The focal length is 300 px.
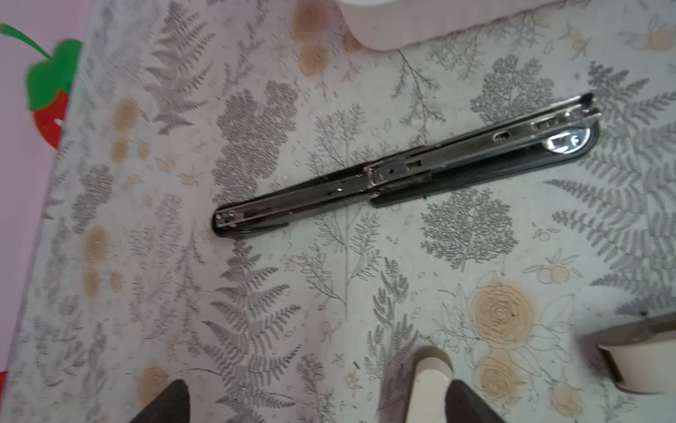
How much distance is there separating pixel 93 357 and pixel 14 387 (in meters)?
0.142

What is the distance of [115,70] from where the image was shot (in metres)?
0.366

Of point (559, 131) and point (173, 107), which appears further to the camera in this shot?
point (173, 107)

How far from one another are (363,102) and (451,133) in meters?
0.078

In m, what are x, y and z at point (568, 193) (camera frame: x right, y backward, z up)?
(0.154, -0.210, 0.011)

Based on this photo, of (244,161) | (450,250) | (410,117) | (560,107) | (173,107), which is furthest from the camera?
(173,107)

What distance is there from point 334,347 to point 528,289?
14.5cm

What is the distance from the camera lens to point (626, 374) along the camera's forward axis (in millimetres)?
167

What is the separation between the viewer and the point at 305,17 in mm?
295

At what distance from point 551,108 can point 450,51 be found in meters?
0.093

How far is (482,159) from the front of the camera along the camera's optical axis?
0.217m

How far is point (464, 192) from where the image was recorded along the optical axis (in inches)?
8.96

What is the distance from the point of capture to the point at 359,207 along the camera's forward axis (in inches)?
9.79

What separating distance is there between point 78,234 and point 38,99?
19.3 cm

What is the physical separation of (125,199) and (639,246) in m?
0.452

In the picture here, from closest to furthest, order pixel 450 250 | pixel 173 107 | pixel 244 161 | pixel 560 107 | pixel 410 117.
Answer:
1. pixel 560 107
2. pixel 450 250
3. pixel 410 117
4. pixel 244 161
5. pixel 173 107

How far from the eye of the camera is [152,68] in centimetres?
34.7

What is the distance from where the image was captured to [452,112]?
0.788 feet

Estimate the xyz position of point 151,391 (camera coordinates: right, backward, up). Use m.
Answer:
(-0.185, -0.277, -0.166)

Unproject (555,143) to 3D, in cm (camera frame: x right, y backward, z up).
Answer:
(14.3, -20.7, 4.1)

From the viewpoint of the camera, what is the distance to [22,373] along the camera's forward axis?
1.089 feet

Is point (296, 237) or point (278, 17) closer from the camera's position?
point (296, 237)
